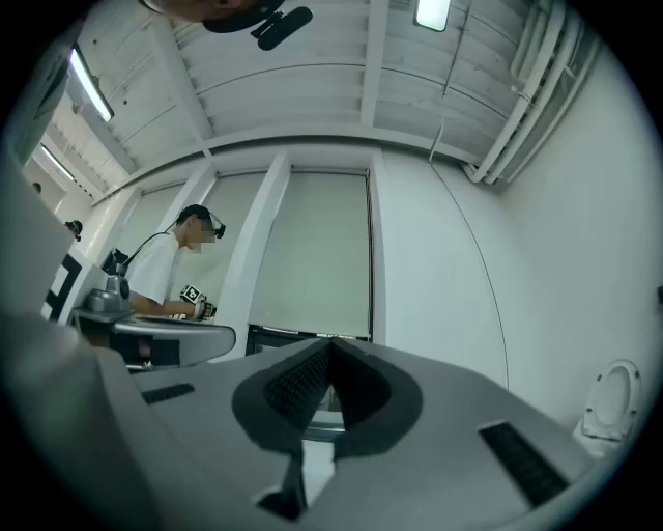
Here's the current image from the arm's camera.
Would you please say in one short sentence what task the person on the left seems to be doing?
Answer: The person seems to be working with a hand-held device at a grey work surface.
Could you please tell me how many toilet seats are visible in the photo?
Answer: Just one
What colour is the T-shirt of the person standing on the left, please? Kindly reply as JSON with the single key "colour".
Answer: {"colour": "white"}
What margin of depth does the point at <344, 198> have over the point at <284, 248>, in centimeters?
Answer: approximately 17.8 cm
